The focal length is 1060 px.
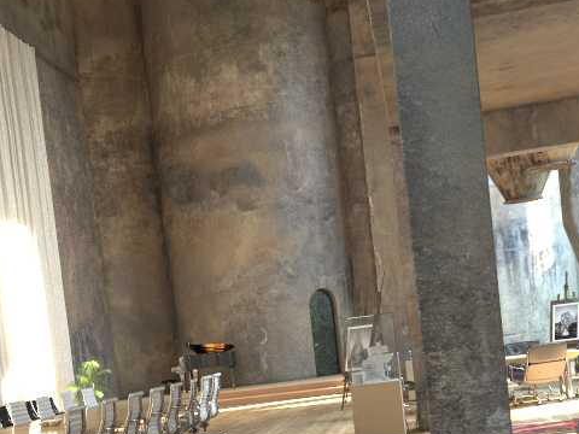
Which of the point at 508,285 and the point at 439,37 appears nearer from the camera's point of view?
the point at 439,37

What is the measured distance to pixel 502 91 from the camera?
12.8 m

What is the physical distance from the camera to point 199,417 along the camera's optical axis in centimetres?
1356

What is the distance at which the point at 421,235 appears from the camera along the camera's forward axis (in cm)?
619

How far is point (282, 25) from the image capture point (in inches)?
1129

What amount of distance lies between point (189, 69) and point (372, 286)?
7428 mm

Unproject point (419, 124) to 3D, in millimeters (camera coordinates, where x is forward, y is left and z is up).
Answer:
(6257, -710, 491)

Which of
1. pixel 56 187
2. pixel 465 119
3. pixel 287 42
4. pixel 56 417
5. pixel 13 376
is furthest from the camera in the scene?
pixel 287 42

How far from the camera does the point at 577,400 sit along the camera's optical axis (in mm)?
15662

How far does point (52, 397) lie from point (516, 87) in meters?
11.5

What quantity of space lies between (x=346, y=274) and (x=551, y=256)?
515cm

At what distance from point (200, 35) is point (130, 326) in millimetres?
7658

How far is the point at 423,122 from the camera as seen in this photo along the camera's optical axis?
6.25m

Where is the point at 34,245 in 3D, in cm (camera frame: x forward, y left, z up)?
(2290, 550, -56)

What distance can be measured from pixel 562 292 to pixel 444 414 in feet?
73.4

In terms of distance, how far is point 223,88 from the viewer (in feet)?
92.5

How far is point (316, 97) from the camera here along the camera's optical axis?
2899 centimetres

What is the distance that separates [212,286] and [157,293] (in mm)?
2058

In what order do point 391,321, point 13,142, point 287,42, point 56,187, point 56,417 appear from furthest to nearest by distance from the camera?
point 391,321
point 287,42
point 56,187
point 13,142
point 56,417

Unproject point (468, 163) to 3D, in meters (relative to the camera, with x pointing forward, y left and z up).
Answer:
(6.20, -0.98, 0.28)

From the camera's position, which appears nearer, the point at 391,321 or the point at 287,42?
the point at 287,42

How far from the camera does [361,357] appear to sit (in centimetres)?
5040

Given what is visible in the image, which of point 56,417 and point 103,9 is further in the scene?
point 103,9
